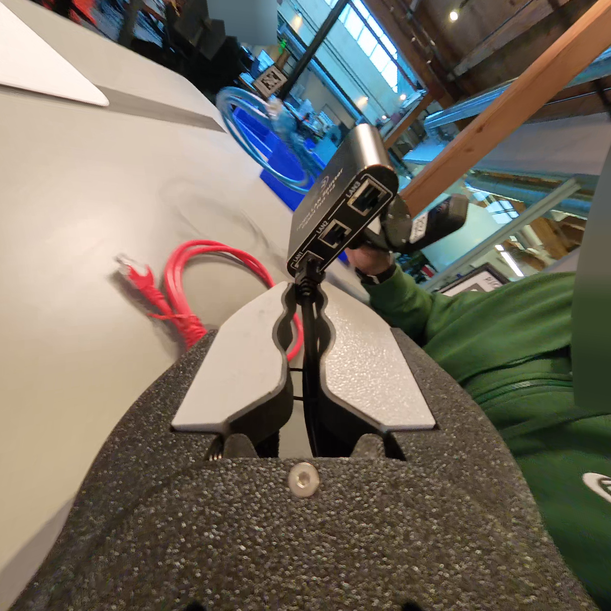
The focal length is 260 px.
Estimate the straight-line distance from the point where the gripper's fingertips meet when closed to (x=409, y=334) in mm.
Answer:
477

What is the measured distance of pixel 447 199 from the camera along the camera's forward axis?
320 millimetres

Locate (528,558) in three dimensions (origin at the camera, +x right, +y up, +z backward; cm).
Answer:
(3.7, -4.2, -4.2)

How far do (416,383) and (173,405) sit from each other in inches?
2.64

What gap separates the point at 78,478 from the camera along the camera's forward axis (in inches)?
4.17

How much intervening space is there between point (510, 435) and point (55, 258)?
1.376ft

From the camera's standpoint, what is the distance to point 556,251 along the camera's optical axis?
4.228 metres

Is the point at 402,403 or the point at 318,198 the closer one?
the point at 402,403

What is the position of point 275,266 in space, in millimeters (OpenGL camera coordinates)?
(-41, 53, -348)

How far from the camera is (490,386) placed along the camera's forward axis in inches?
12.37

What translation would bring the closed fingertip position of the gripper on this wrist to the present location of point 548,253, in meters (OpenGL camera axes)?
(4.053, 0.859, -4.137)

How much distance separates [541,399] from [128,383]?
37.3cm

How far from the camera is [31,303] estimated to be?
13.2 centimetres

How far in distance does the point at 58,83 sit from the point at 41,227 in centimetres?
21.7

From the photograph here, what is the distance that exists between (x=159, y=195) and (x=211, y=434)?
28.0 cm

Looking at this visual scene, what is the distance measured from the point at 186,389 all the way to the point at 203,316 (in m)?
0.144

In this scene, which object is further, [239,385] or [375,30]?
[375,30]

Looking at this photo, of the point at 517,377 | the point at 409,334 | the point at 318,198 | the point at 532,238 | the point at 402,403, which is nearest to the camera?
the point at 402,403

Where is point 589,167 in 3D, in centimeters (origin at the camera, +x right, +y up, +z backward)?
(268.1, 129.8, -241.7)

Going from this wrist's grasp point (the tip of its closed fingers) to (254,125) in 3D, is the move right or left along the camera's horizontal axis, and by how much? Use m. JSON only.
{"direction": "left", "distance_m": 0.161}

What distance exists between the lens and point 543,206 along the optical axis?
2626 millimetres

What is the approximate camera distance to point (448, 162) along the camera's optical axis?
161.5 cm

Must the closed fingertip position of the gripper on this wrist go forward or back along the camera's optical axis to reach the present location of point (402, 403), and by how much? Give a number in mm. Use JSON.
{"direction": "back", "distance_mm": 75}

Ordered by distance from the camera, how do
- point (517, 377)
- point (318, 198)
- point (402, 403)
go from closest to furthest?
point (402, 403)
point (318, 198)
point (517, 377)

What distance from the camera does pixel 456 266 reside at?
3028 mm

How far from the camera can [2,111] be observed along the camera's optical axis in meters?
0.193

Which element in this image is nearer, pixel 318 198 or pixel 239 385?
pixel 239 385
